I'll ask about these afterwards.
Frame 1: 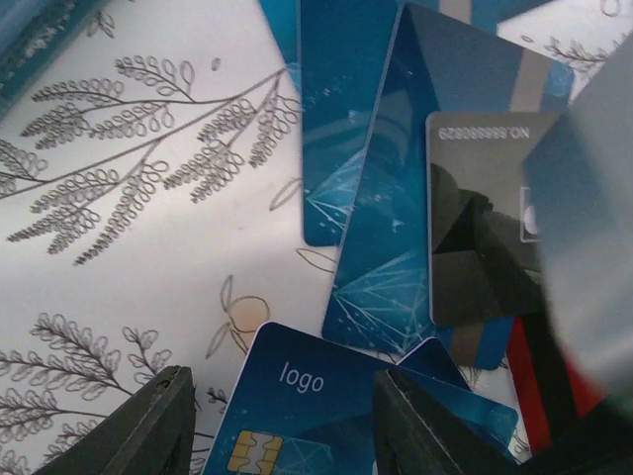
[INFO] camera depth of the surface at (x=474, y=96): 115 mm
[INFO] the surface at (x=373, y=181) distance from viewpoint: 108 mm
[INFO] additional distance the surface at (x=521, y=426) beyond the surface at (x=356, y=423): 20 mm
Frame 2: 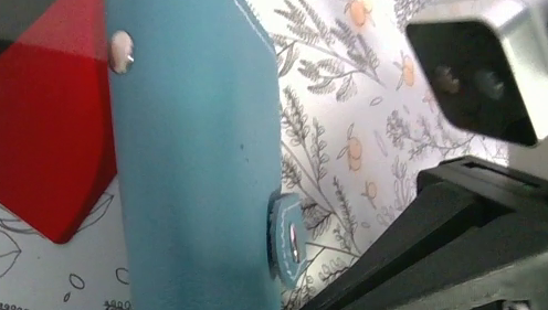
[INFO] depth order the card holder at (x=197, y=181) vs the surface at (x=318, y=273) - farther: The surface at (x=318, y=273)
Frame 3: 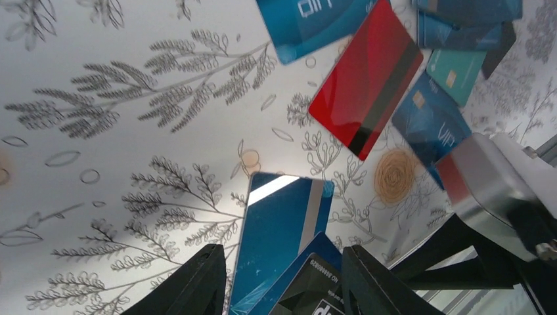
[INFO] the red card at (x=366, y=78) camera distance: 171 mm
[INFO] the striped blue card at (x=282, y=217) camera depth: 158 mm
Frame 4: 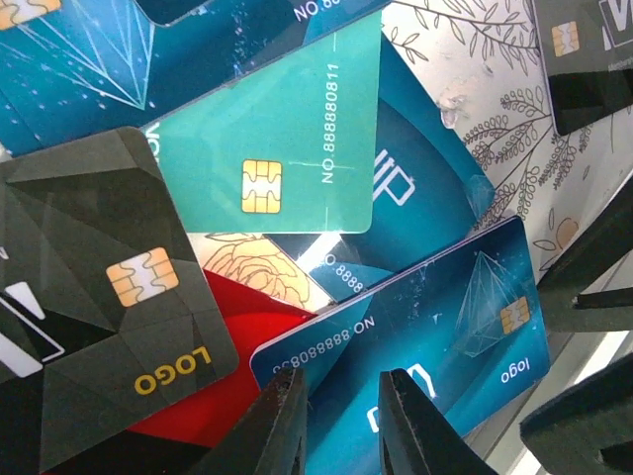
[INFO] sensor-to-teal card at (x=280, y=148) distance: 93 mm
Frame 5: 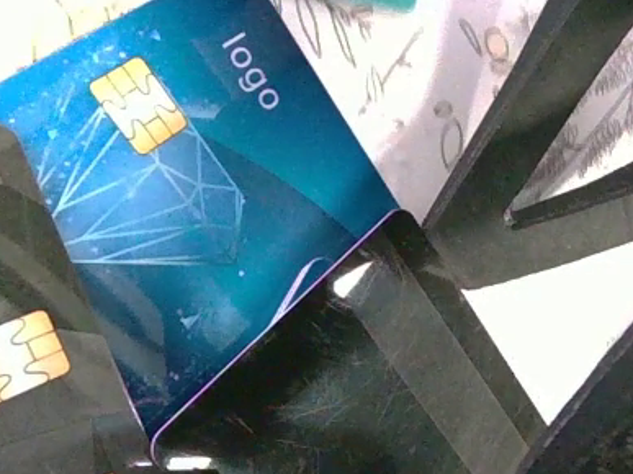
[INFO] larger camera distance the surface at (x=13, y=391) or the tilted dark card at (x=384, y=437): The tilted dark card at (x=384, y=437)
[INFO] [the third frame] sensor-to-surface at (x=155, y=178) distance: 125 mm
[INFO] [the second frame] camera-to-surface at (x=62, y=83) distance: 110 mm
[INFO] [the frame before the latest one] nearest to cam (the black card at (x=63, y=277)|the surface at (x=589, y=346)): The black card at (x=63, y=277)
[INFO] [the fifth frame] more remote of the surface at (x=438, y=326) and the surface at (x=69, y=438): The surface at (x=438, y=326)
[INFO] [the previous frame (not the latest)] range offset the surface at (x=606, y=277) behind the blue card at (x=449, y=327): 30 mm
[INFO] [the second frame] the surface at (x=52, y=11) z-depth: 110 mm
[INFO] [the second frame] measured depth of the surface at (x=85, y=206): 109 mm
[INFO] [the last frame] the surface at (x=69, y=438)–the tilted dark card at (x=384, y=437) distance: 48 mm
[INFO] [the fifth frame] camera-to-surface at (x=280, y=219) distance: 109 mm
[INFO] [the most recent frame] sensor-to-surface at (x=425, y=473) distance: 118 mm
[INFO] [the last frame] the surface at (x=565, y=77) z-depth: 108 mm
